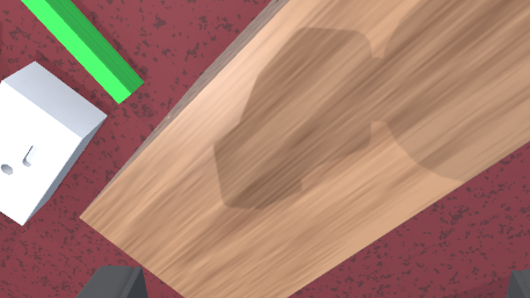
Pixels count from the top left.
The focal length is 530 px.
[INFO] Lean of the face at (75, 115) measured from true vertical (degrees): 0 degrees
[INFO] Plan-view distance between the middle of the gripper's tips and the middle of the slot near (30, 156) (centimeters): 19.6 cm
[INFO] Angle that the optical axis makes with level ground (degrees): 59 degrees
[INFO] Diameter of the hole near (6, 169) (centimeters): 0.8 cm
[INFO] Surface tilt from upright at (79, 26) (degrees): 0 degrees
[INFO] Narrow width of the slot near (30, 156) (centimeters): 0.5 cm
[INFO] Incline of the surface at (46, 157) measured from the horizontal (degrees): 0 degrees
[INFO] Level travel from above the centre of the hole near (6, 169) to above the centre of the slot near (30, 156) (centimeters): 2.1 cm
